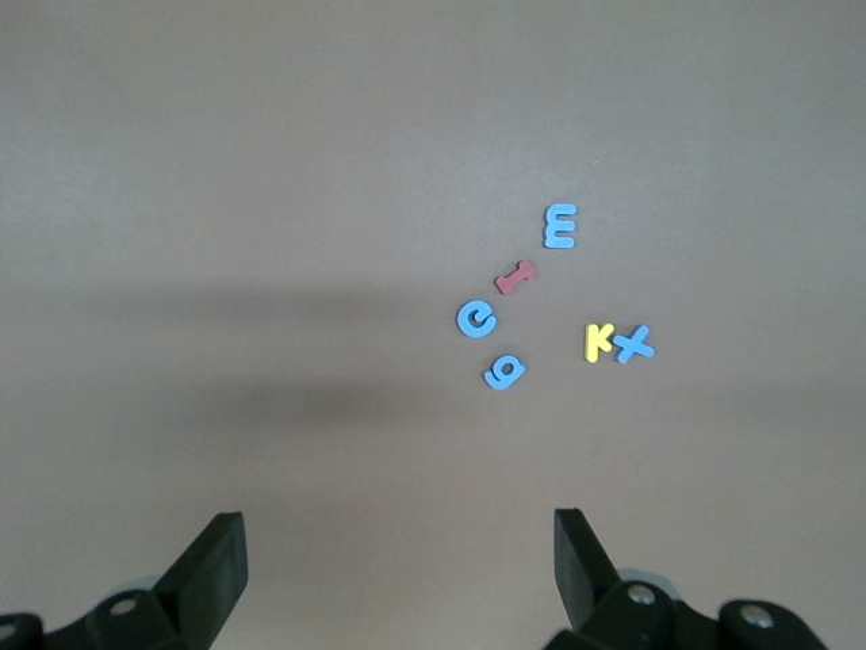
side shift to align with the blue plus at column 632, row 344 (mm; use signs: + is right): 184
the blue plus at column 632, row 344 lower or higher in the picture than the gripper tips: higher
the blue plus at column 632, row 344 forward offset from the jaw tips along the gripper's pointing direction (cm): 29
